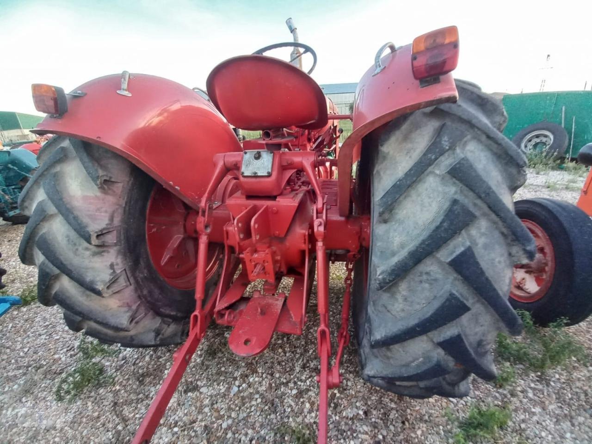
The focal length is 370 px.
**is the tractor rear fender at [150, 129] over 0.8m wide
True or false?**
false

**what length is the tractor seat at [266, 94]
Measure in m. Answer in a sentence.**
Based on the photo, the length of the tractor seat at [266, 94] is estimated at 0.47m.

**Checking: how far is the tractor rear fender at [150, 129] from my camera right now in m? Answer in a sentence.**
From the lens, the tractor rear fender at [150, 129] is about 1.46m away.

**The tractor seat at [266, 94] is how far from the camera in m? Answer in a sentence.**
The distance from the camera to the tractor seat at [266, 94] is 1.41m.

